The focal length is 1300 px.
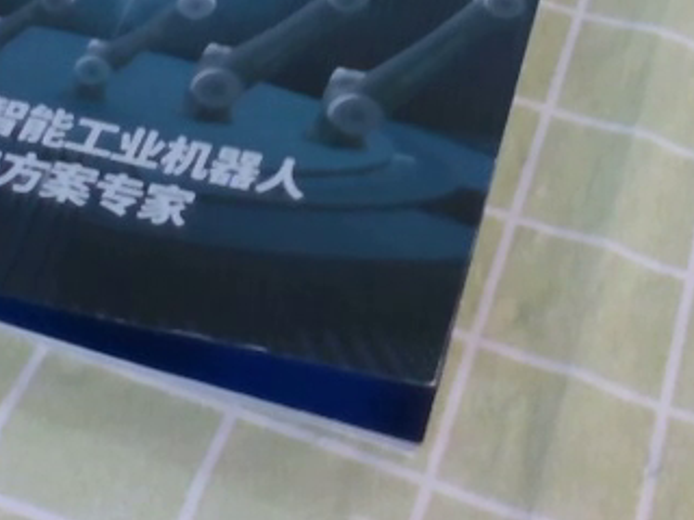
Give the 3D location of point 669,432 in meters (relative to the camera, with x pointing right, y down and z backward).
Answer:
(0.077, 0.041, -0.321)

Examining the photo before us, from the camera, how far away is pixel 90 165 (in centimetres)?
32.1

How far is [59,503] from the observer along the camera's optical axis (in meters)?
0.29

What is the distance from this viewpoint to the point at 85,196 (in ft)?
1.04

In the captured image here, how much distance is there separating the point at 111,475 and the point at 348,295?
68 millimetres

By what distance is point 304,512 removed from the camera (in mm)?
299

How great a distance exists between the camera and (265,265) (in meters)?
0.31

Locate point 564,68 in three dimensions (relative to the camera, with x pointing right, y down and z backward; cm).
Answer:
(6.4, -5.6, -38.2)

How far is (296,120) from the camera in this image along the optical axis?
335mm

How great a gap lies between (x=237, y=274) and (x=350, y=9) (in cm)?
9.2

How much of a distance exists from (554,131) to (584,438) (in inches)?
3.71

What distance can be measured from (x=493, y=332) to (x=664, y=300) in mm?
47

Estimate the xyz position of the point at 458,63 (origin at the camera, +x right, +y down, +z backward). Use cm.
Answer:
(3.0, -5.3, -35.1)

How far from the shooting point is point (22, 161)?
0.32 meters

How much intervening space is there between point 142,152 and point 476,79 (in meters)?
0.09

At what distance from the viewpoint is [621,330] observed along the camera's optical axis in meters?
0.33

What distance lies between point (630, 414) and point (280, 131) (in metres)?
0.11

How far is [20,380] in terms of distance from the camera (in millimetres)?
308
